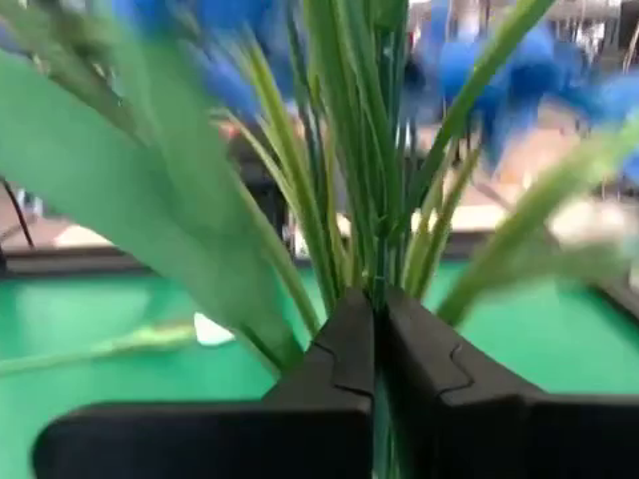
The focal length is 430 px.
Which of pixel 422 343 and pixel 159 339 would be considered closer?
pixel 422 343

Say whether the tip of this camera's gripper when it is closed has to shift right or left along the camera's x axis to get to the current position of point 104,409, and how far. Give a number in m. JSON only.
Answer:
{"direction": "left", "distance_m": 0.029}

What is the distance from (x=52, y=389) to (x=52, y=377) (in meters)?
0.017

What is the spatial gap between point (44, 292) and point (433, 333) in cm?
55.9

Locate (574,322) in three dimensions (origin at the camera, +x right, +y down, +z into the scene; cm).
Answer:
(25.0, 8.1, 41.6)

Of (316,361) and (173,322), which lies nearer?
(316,361)

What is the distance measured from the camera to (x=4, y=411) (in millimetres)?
334

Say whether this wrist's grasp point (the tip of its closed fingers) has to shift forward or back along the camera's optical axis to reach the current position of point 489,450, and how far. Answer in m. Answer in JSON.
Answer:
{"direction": "back", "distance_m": 0.064}

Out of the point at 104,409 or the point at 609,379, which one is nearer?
the point at 104,409

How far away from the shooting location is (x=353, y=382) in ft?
0.199

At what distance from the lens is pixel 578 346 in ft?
1.258

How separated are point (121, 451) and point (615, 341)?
0.460m

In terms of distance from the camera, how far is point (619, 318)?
418 mm

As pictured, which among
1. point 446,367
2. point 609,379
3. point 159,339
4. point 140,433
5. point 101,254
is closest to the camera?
point 140,433

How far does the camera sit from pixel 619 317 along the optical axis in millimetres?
421

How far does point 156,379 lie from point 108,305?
0.158 metres

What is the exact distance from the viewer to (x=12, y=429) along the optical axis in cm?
31.8

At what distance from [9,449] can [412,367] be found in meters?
0.353

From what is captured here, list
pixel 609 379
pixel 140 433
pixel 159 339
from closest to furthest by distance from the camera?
pixel 140 433 → pixel 609 379 → pixel 159 339

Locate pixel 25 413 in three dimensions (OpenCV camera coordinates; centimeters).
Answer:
(-22.7, 13.5, 33.2)

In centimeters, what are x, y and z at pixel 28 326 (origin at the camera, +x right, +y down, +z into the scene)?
(-30.3, 9.1, 44.7)

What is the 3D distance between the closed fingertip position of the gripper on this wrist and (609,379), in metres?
0.335

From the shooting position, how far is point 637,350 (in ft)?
1.225

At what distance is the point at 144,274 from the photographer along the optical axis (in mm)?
547

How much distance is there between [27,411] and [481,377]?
0.387m

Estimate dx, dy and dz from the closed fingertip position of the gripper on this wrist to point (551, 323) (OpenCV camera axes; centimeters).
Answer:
(21.7, 6.5, 30.9)

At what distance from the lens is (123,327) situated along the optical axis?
43.6 centimetres
